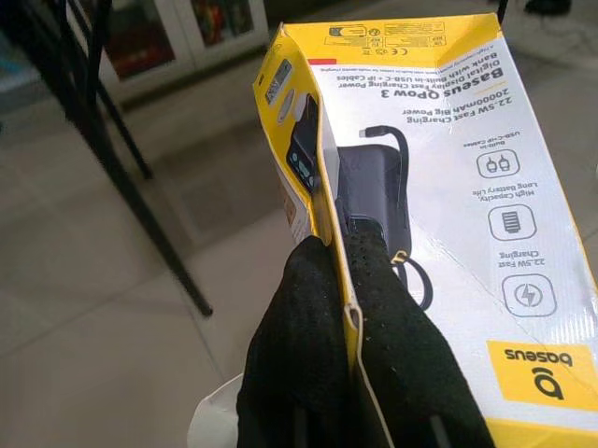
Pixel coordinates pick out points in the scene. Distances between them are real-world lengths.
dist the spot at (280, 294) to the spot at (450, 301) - 0.06 m
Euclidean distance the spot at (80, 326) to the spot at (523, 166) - 1.01 m
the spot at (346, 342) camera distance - 0.06 m
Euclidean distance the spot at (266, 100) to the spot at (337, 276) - 0.10 m
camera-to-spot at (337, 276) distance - 0.07 m
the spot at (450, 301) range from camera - 0.10 m
